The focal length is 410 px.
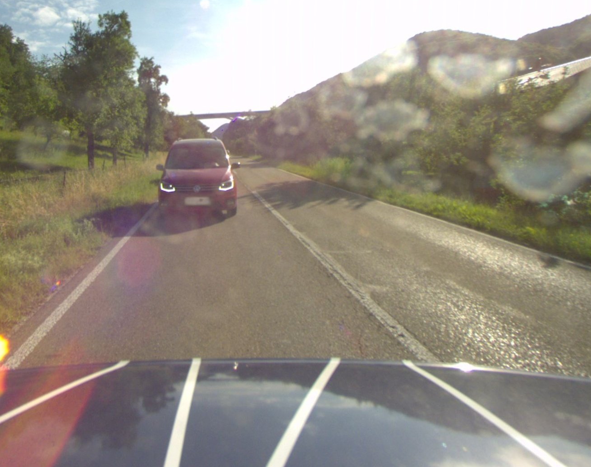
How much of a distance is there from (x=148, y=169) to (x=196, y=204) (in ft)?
45.8

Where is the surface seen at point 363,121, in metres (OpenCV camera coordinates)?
(2.86, -4.91, 18.68)

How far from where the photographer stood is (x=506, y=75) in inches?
1234

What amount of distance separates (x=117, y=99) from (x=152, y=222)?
39.1 ft

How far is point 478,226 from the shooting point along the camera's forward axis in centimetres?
854

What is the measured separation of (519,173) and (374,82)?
9.20 meters

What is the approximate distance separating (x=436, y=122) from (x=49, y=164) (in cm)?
2013

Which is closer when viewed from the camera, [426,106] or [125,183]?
[125,183]

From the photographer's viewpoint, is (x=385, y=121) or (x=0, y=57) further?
(x=0, y=57)

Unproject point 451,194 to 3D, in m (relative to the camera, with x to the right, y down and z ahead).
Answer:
(8.02, -2.24, 24.64)

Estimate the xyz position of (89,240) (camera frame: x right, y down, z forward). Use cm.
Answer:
(-370, 19, 692)

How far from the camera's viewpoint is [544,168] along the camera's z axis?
1076 cm

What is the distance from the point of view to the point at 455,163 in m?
22.2

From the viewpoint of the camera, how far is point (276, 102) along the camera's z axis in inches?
2818

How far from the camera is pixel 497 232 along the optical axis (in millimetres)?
7965

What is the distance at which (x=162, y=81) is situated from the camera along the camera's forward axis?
35429 millimetres

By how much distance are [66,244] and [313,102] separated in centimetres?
3475

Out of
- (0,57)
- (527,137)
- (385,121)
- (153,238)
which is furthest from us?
(0,57)

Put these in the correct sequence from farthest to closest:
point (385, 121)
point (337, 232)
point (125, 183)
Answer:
point (385, 121)
point (125, 183)
point (337, 232)

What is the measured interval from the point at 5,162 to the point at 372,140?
60.2 feet

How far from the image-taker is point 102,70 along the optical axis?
17057mm

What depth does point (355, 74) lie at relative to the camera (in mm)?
21543

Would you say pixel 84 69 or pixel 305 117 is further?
pixel 305 117
